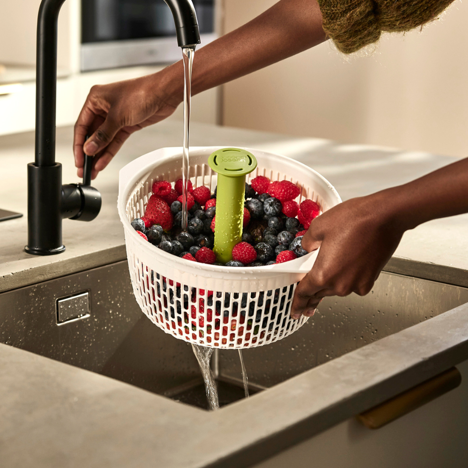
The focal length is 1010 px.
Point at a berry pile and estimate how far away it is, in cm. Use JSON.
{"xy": [259, 223], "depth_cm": 108.9}
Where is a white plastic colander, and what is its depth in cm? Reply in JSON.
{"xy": [205, 285], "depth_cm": 93.2}
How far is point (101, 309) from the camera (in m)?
1.178
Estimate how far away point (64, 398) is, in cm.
82.2
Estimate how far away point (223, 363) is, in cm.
133.3
